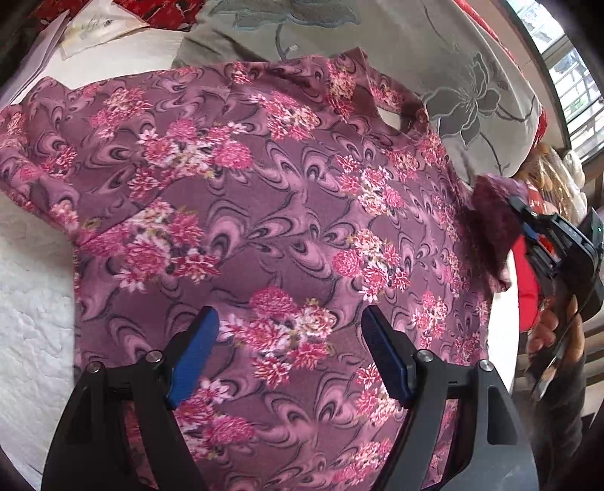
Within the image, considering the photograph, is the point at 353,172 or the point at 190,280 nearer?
the point at 190,280

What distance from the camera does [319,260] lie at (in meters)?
0.143

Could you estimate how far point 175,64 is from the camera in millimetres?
160

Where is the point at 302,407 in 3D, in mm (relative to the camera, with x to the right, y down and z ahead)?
(5, 90, 108)

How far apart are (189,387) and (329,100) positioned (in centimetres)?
24.4

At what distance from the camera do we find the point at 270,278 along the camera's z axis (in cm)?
12.8

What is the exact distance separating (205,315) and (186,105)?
0.512ft

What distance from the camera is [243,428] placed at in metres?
0.094

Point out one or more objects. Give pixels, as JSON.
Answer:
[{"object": "lifted sleeve", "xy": [490, 223]}, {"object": "white quilted bed", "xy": [34, 302]}]

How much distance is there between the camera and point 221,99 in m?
0.158

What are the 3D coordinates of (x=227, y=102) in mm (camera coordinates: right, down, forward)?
(-53, -119, 159)

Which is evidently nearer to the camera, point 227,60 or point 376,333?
point 376,333

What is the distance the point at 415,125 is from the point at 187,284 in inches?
10.98

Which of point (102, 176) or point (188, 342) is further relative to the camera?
point (102, 176)

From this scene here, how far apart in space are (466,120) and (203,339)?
1.232ft

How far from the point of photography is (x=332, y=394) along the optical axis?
0.117 metres

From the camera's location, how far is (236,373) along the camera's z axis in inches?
4.10

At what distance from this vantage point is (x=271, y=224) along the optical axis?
0.139m
